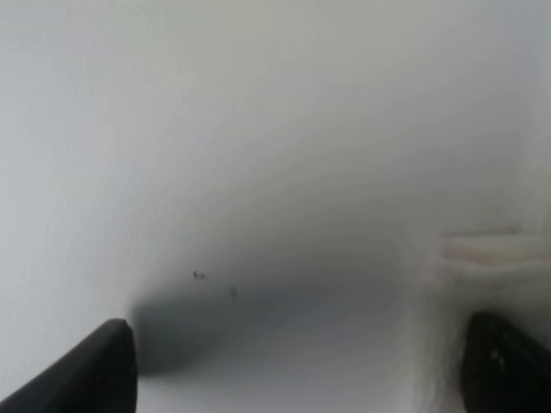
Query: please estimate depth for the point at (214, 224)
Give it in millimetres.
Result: About 122 mm from the camera.
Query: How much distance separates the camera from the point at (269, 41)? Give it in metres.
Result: That's 0.112 m.
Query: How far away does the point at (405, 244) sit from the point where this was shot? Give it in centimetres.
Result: Estimated at 12.2 cm.
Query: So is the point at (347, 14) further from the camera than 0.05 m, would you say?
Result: Yes
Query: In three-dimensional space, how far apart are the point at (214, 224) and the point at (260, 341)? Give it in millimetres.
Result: About 31 mm.
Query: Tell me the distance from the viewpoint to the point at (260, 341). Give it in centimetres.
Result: 12.8 cm.
